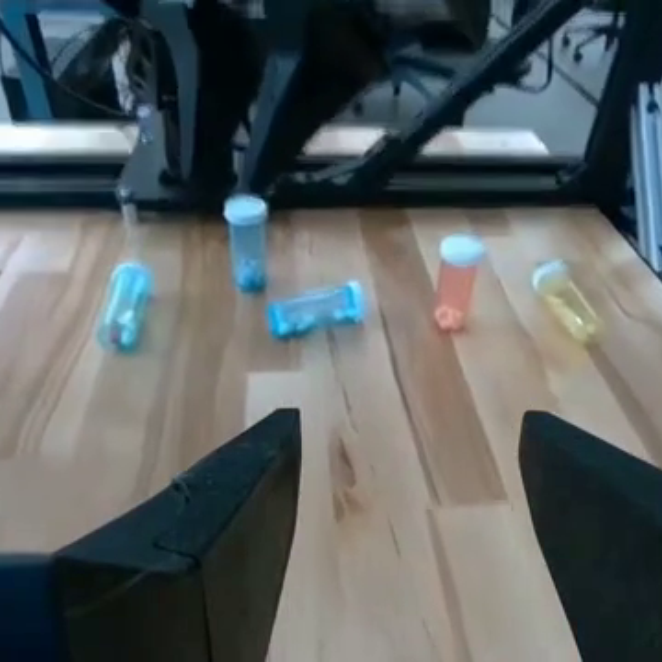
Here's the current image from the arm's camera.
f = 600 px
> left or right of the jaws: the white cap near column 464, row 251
For the white cap near column 464, row 251, it's right.
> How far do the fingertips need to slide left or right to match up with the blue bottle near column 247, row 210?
About 90 mm left, I think.
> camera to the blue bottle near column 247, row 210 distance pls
It's about 387 mm away.
